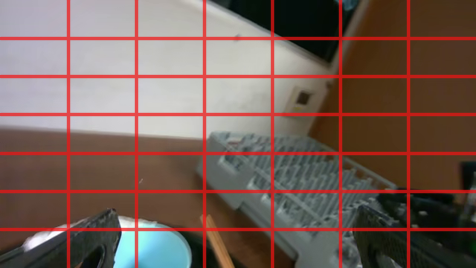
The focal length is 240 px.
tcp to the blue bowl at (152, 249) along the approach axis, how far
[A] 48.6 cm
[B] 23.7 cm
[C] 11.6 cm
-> [C]
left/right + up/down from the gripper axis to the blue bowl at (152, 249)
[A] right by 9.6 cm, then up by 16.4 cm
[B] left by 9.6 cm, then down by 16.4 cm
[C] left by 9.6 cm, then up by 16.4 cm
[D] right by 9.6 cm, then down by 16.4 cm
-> [B]
